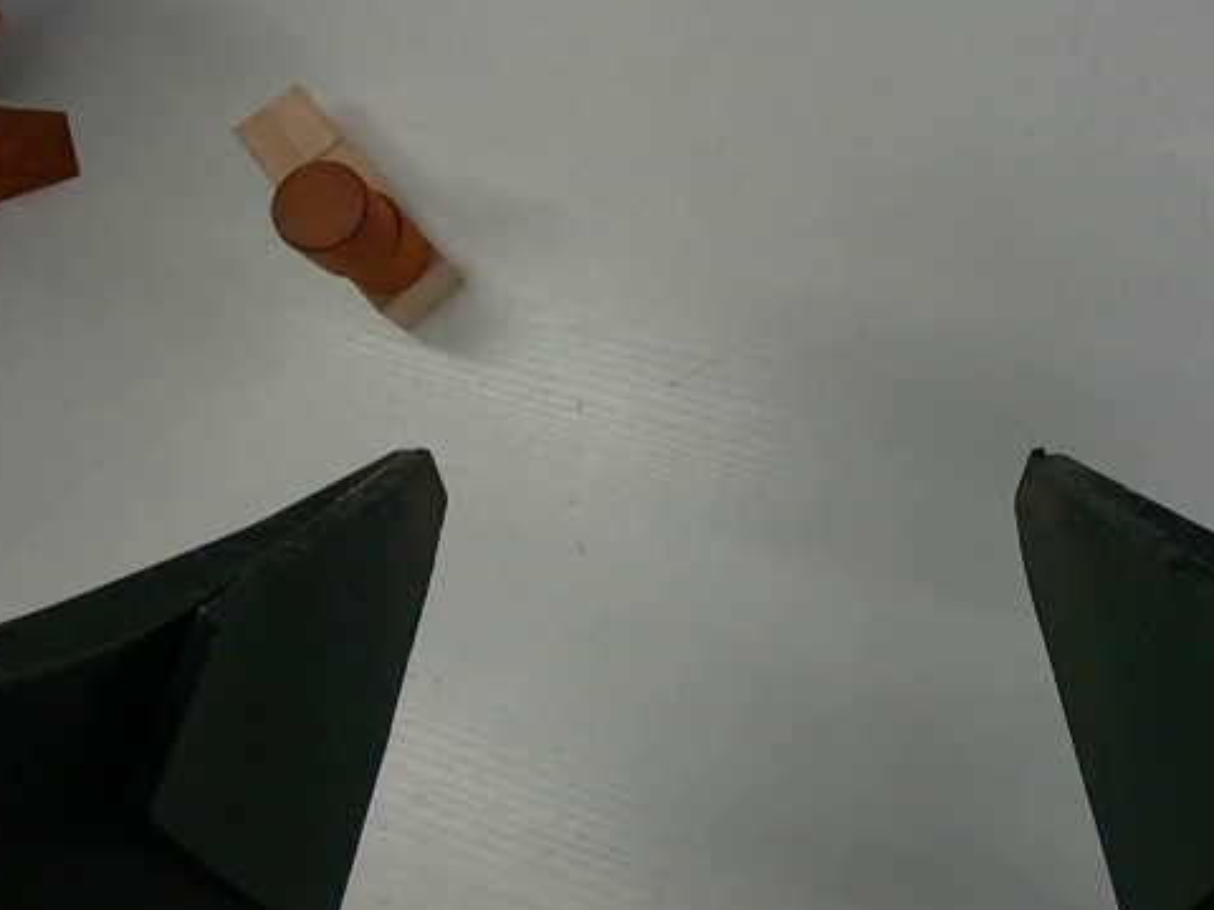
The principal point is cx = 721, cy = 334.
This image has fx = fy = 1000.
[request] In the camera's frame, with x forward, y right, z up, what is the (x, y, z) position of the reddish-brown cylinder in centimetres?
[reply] (29.2, -11.2, 3.3)
